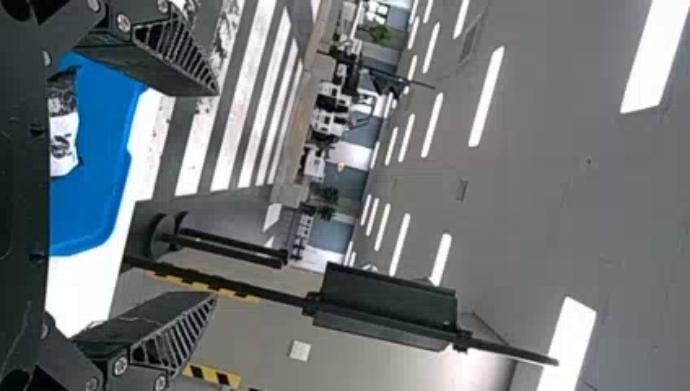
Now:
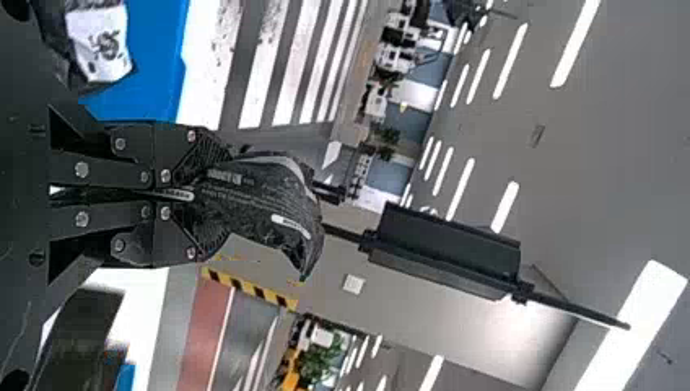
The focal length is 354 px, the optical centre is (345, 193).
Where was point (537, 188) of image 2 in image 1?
[468, 239]
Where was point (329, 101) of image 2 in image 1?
[268, 165]
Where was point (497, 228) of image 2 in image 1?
[436, 280]
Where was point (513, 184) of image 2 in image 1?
[446, 236]
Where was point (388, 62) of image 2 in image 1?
[323, 126]
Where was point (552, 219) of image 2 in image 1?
[483, 266]
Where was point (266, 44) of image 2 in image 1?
[203, 114]
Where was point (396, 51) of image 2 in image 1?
[330, 116]
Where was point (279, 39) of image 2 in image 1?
[216, 109]
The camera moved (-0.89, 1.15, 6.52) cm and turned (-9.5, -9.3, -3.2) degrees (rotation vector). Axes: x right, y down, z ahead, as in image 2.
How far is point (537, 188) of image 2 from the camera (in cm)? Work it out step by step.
In image 1: (468, 239)
Lens distortion: small
Without the rotation = (468, 239) rotated by (9.5, 9.3, 3.2) degrees = (534, 190)
Parallax in x = 534 - 537 = -3 px, too small to triangulate
Depth by eye ≈ 353.6 cm
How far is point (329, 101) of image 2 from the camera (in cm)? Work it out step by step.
In image 1: (268, 165)
Lens distortion: small
Without the rotation = (268, 165) rotated by (9.5, 9.3, 3.2) degrees = (329, 103)
Parallax in y = 103 - 101 = 2 px, too small to triangulate
Depth by eye ≈ 527.7 cm
